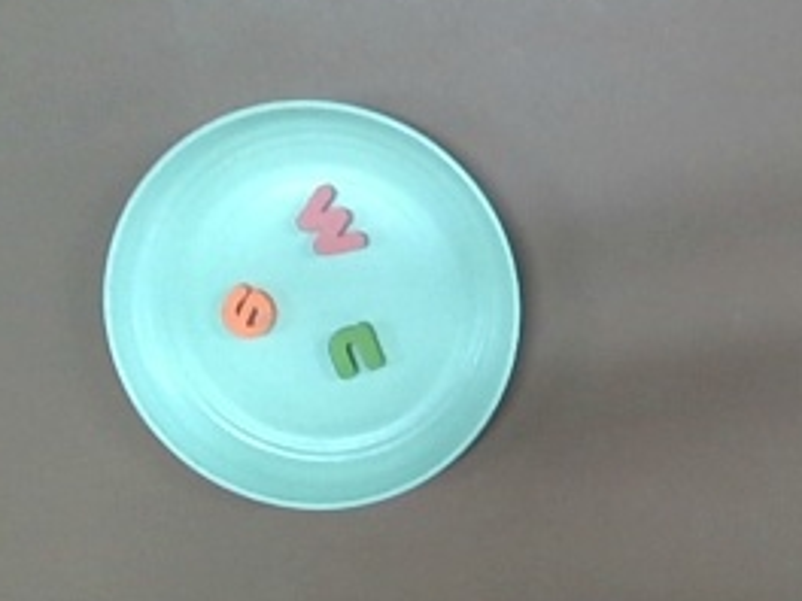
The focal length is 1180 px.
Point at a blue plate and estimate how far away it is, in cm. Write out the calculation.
Location: (314, 277)
Opposite edges: (104, 305), (517, 305)
Apparent size = 517 - 104 = 413 px
Physical size: about 19.8 cm
Depth = focal length * physical size / apparent size = 1180 * 19.8 / 413 = 56.6 cm
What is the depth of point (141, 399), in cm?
56.9
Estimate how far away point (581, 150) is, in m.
0.564
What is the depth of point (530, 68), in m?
0.559
